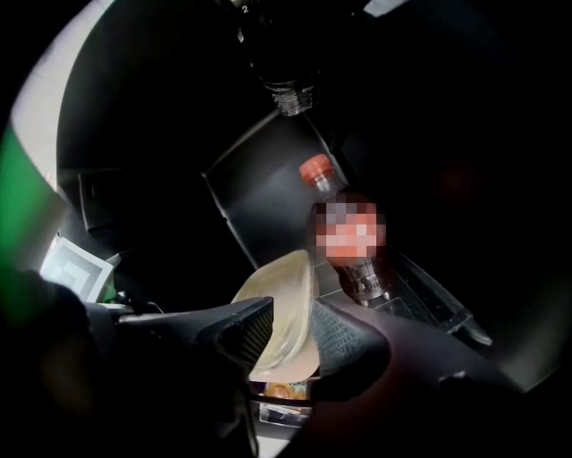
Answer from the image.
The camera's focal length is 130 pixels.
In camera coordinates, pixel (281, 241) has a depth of 329mm.
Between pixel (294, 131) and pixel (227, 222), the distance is 275mm.
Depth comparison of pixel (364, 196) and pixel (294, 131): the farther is pixel (294, 131).
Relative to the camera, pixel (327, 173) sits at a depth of 120mm.
